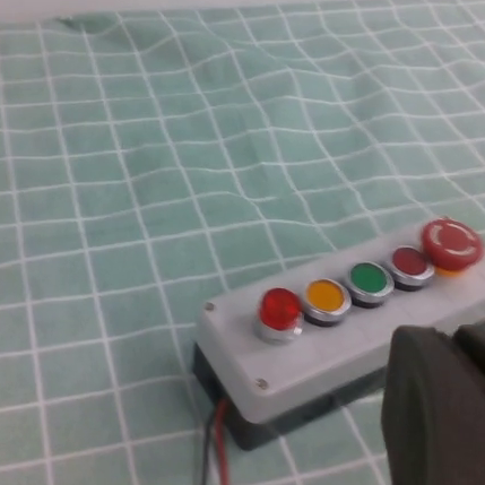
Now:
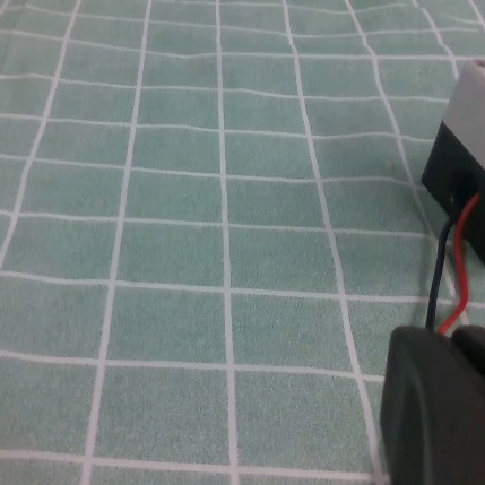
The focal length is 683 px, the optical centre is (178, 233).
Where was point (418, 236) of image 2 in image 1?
[191, 433]
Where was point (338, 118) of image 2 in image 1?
[126, 314]
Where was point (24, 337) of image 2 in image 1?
out of view
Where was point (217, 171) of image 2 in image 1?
[36, 398]
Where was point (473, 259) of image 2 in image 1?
[230, 443]
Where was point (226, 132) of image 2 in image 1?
[39, 352]
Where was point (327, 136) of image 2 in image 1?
[119, 336]
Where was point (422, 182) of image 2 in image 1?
[192, 371]
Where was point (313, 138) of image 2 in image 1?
[109, 340]
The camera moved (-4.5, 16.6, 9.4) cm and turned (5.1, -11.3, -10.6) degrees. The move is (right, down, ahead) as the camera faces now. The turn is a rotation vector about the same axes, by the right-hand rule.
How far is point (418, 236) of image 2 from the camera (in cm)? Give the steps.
Same point in image 1: (191, 433)
Lens distortion: small
With the camera's turn undone = (191, 433) rotated by (-5.1, 11.3, 10.6) degrees = (285, 517)
Parallax in y = 517 - 236 = 281 px
Pixels from centre = 517 - 233 = 284 px
Depth = (focal length × move down - pixels from centre × move ahead) / parallax = (683 × 16.6 - 284 × 9.4) / 281 = (11337.8 - 2669.6) / 281 = 8668.2 / 281 = 30.8 cm
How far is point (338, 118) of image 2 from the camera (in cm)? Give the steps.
Same point in image 1: (126, 314)
Lens distortion: small
With the camera's turn undone = (126, 314) rotated by (-5.1, 11.3, 10.6) degrees = (241, 378)
Parallax in y = 378 - 118 = 260 px
Pixels from centre = 378 - 233 = 145 px
Depth = (focal length × move down - pixels from centre × move ahead) / parallax = (683 × 16.6 - 145 × 9.4) / 260 = (11337.8 - 1363) / 260 = 9974.8 / 260 = 38.4 cm
